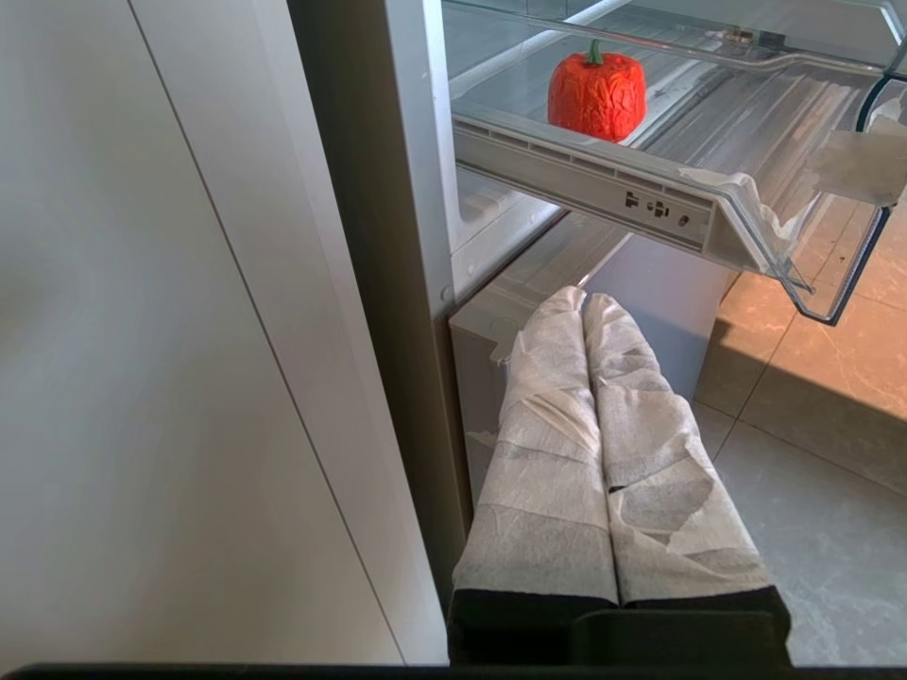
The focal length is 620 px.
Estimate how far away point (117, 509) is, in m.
0.27
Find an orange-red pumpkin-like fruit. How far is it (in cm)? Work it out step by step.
Pixel: (596, 86)
Edge pixels: (551, 75), (645, 102)
Size in pixels = √((645 − 551)² + (102 − 75)²) = 98 px
True size ≈ 7.3 cm
Distance from the camera = focal length × true size ÷ size in pixels = 620 × 7.3 ÷ 98 = 46.2 cm
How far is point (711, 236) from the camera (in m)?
0.34
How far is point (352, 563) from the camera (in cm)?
47.0
